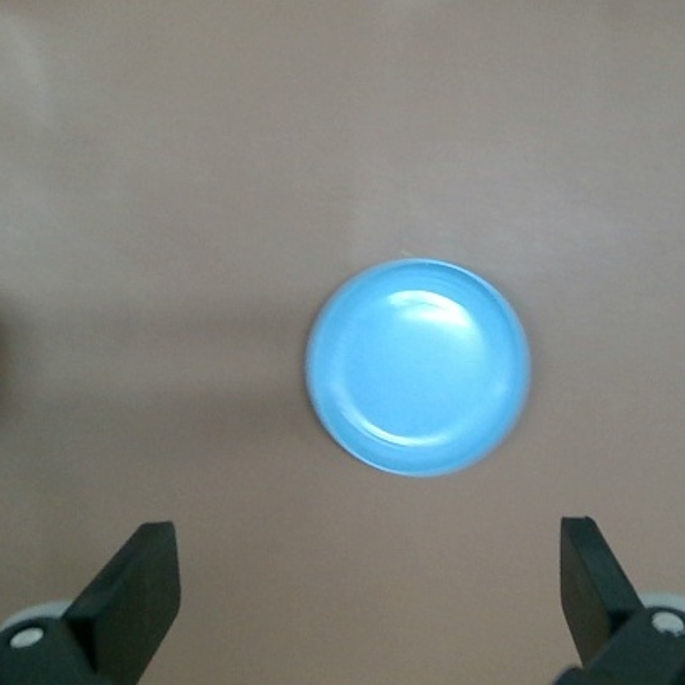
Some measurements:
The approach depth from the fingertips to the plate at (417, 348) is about 17 inches.
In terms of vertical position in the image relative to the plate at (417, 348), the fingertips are further down.
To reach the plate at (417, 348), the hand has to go right.
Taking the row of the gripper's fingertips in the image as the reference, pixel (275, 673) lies below it.
